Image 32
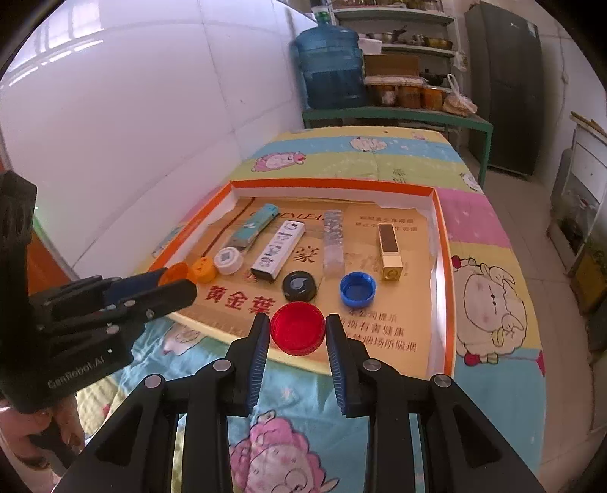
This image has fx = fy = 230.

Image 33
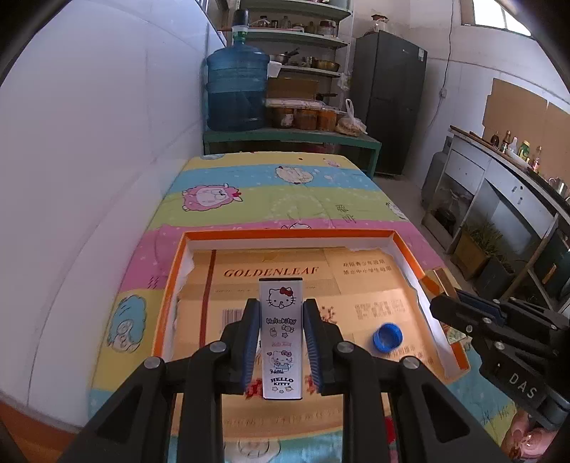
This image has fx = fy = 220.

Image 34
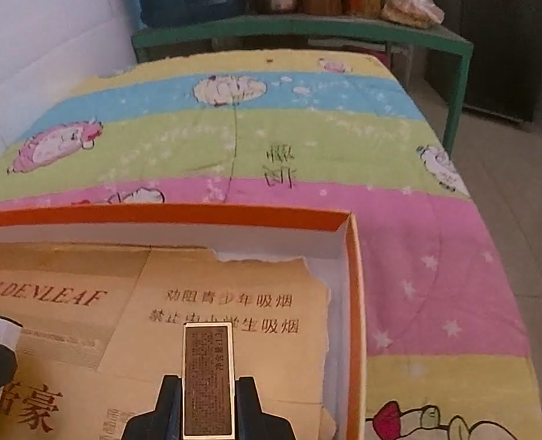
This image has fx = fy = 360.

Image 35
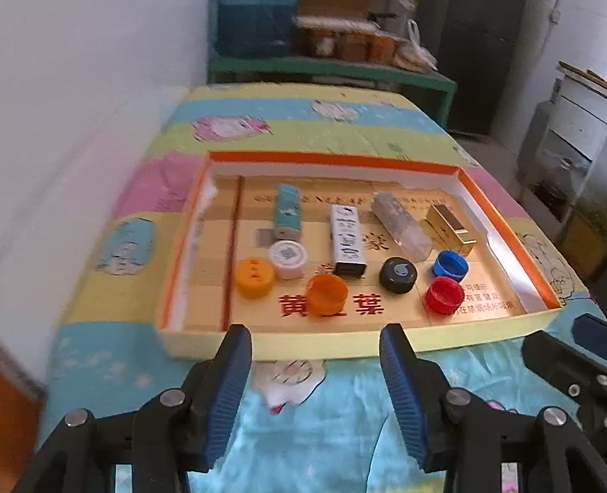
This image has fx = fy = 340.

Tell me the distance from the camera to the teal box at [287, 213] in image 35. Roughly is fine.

About 291 mm

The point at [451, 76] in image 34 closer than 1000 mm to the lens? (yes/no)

No

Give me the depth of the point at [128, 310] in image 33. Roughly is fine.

About 202 mm

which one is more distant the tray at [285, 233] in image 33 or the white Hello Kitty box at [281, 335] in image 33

The tray

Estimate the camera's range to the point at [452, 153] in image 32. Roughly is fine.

About 398 mm

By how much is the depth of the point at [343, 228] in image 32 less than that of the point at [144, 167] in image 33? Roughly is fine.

52 mm

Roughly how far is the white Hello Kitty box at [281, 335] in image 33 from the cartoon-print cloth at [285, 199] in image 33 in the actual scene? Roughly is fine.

About 319 mm

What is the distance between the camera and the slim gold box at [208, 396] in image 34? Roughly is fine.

About 102 mm

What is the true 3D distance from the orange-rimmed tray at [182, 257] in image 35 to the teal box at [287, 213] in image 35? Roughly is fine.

About 99 mm

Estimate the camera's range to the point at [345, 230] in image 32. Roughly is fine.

About 258 mm

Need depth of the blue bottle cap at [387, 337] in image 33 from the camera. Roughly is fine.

About 197 mm

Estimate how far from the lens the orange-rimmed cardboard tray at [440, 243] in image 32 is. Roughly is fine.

About 197 mm

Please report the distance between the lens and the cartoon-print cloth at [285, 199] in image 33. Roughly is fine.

About 402 mm

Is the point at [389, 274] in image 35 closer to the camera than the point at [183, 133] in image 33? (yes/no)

Yes

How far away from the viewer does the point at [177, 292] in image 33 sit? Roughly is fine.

About 219 mm

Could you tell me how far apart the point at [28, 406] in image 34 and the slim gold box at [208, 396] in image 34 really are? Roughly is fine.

About 99 mm

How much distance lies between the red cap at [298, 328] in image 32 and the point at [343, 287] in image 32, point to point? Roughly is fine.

About 78 mm

